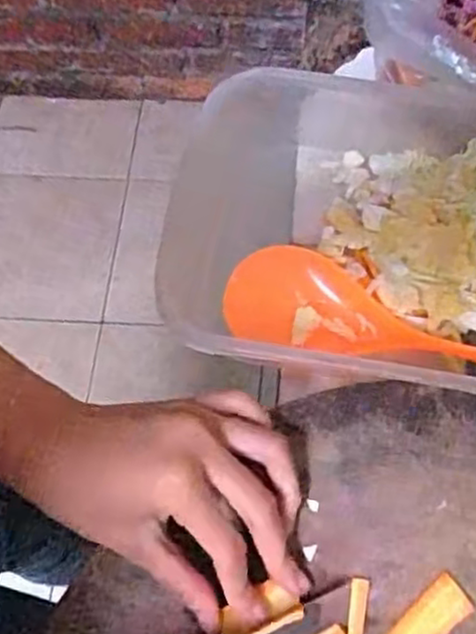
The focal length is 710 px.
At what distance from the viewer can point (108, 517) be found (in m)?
0.319

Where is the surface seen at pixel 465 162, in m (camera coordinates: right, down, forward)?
(0.140, -0.095, 0.414)

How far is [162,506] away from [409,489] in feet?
0.387

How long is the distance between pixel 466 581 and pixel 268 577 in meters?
0.090

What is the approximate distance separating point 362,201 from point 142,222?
94.6 centimetres

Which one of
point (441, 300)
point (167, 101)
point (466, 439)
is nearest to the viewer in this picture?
point (466, 439)

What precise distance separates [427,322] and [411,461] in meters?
0.096

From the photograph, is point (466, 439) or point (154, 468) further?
point (466, 439)

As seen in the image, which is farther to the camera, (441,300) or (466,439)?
(441,300)

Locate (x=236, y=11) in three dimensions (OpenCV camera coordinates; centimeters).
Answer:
(-0.1, -51.0, 115.8)

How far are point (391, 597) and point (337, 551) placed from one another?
0.031 m

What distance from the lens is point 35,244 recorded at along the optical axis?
53.92 inches

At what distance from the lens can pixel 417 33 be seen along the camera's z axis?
40.8 centimetres

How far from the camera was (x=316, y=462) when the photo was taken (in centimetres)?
34.7

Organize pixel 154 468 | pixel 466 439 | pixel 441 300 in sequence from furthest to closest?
pixel 441 300 → pixel 466 439 → pixel 154 468

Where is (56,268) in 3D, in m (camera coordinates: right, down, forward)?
(-0.329, -0.092, 1.353)

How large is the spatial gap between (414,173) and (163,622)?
28.6 centimetres

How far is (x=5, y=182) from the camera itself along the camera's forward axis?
1408 millimetres

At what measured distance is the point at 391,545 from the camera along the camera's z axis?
33.1 cm

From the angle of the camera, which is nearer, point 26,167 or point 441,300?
point 441,300

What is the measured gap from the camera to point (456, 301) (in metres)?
0.397

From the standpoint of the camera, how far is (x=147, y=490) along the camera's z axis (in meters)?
0.303

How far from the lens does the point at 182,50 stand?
1.252 metres
